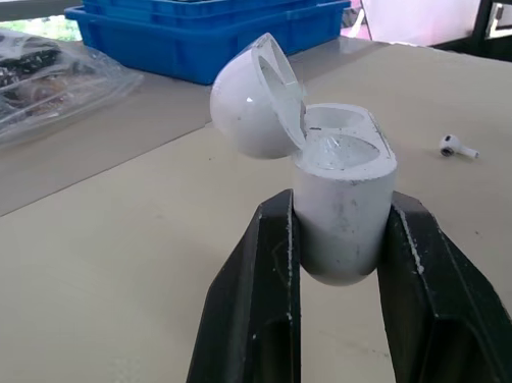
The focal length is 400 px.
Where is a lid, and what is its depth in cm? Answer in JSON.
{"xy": [256, 98], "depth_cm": 7.1}
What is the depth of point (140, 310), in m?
0.17
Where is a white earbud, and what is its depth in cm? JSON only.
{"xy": [451, 146], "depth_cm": 30.2}
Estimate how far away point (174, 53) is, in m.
0.42
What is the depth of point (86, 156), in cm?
28.5
